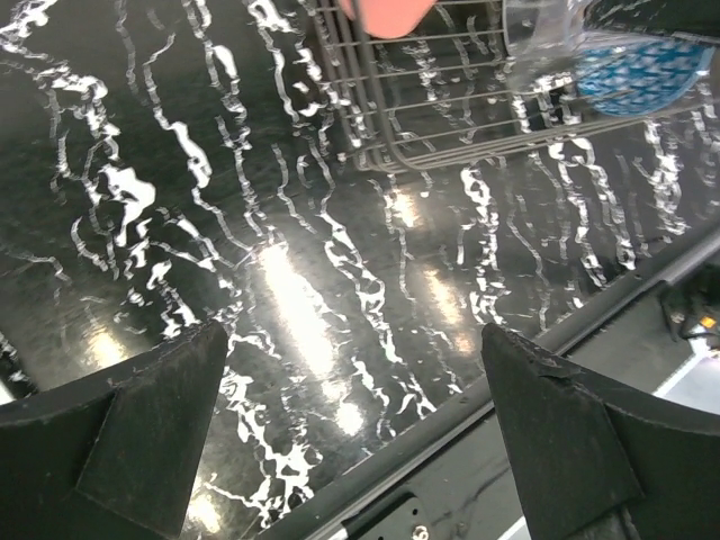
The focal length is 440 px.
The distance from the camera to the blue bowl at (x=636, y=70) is 47 centimetres.
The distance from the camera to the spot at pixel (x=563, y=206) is 51 centimetres.
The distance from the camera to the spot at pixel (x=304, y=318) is 38 centimetres.
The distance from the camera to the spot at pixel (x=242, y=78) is 36 centimetres.
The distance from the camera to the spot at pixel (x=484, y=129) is 46 centimetres.
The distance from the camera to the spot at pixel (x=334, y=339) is 39 centimetres.
